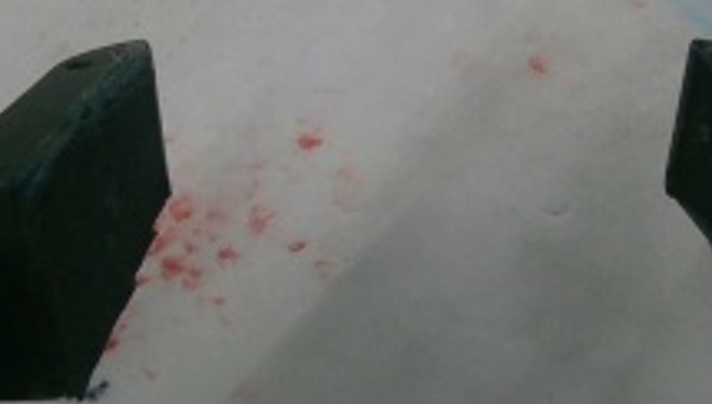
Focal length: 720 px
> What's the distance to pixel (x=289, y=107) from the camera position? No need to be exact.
Estimated at 14 centimetres.
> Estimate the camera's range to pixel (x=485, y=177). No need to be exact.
Maybe 13 centimetres.
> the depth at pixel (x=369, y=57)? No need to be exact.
It's about 14 centimetres away.
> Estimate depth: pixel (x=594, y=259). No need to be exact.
I'd estimate 12 centimetres.
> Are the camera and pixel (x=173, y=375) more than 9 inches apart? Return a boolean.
False
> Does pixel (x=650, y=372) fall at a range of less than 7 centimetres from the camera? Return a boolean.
False
